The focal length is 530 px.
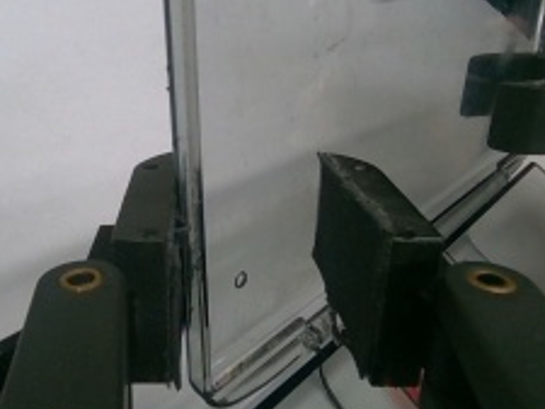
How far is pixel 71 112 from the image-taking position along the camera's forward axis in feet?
0.571

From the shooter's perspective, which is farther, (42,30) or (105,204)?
(42,30)

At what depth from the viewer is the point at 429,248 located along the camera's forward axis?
0.078 m

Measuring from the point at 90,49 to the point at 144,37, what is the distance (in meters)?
0.029

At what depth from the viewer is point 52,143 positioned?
162mm

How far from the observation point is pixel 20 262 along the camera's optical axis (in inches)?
5.29

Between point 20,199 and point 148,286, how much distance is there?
8.9 centimetres

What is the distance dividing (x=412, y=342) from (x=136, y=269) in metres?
0.042

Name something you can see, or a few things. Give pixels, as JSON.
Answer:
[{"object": "pane", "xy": [340, 107]}]

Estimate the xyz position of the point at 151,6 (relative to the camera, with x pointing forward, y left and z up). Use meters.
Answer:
(0.235, 0.056, 0.092)

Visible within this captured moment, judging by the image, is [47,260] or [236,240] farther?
[47,260]

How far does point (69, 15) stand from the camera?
0.203m

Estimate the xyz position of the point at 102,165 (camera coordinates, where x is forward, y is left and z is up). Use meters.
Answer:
(0.168, 0.056, 0.013)

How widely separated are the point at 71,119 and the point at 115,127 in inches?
0.61

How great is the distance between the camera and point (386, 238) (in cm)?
7.9

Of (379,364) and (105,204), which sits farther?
(105,204)

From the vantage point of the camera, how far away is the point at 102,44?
20.3 cm

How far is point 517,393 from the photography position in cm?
5.6
